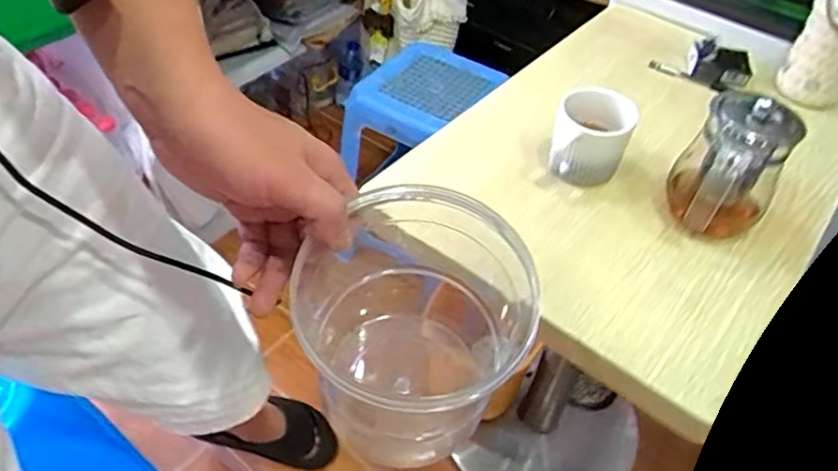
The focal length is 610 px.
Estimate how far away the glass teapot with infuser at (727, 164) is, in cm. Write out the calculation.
Edge pixels: (766, 97), (696, 233)
Actual span ≈ 14.8 cm
Apparent span = √((766 − 696)² + (233 − 97)²) = 153 px
Distance = focal length × actual span ÷ apparent span = 610 × 14.8 ÷ 153 = 59.0 cm
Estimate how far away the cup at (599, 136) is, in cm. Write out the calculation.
Edge pixels: (609, 89), (569, 183)
Actual span ≈ 10.9 cm
Apparent span = √((609 − 569)² + (183 − 89)²) = 102 px
Distance = focal length × actual span ÷ apparent span = 610 × 10.9 ÷ 102 = 65.2 cm
